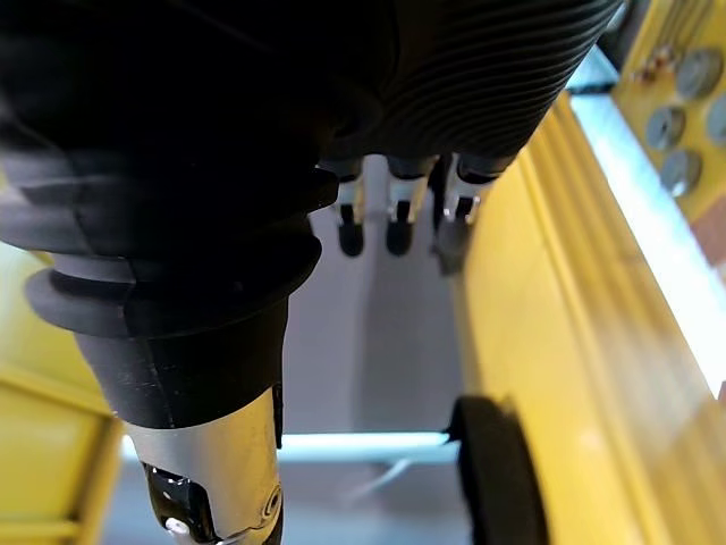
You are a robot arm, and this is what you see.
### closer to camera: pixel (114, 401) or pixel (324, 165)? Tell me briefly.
Pixel (114, 401) and pixel (324, 165) differ in depth, and the closer of them is pixel (114, 401).

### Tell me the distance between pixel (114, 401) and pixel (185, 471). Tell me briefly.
The distance of pixel (114, 401) from pixel (185, 471) is about 23 millimetres.

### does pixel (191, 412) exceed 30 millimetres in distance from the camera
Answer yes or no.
Yes.

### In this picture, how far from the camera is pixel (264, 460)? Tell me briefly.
Pixel (264, 460) is at a depth of 90 millimetres.

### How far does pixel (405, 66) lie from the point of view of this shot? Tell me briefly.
Measured from the camera, pixel (405, 66) is 61 millimetres away.

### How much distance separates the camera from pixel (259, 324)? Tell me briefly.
Measured from the camera, pixel (259, 324) is 69 millimetres away.

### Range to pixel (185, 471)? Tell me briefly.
Pixel (185, 471) appears at a camera distance of 79 millimetres.

